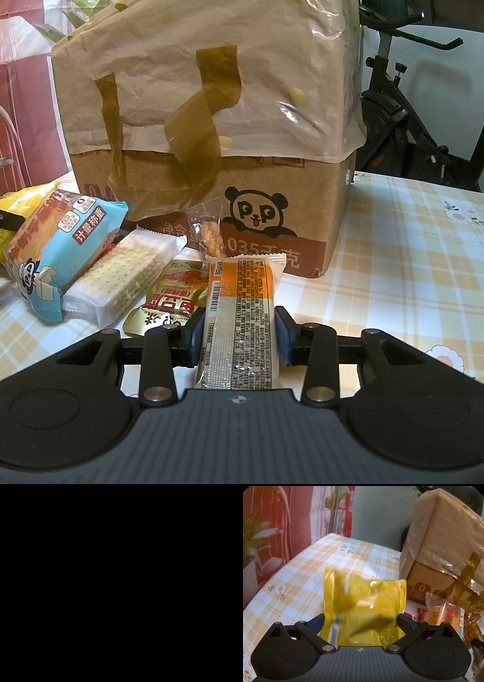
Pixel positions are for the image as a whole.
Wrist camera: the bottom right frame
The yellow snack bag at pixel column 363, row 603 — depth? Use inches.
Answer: I'd estimate 5.0 inches.
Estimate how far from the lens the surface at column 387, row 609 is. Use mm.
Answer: Its depth is about 124 millimeters.
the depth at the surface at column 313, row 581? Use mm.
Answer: About 231 millimeters.
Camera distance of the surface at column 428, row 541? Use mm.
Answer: Roughly 143 millimeters from the viewpoint.
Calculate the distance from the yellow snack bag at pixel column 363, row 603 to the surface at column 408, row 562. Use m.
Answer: approx 0.153 meters
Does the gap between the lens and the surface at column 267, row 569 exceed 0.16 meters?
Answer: yes
